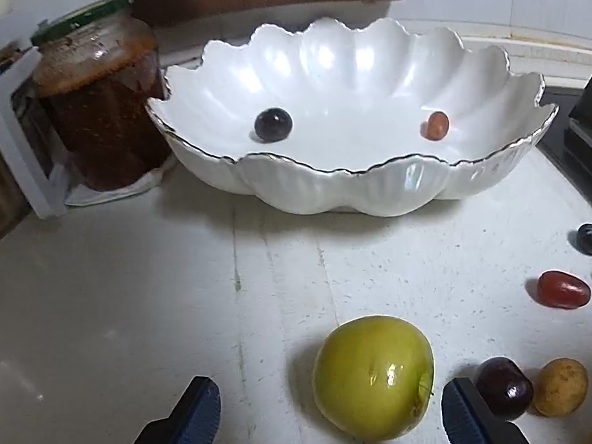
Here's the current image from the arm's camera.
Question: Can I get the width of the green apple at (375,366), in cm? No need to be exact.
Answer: 4

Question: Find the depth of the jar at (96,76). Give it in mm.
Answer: 204

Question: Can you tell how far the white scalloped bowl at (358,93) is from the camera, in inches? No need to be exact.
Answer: 13

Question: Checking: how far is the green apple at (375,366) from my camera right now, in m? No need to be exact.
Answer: 0.13

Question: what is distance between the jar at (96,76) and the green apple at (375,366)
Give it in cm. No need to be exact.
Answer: 25

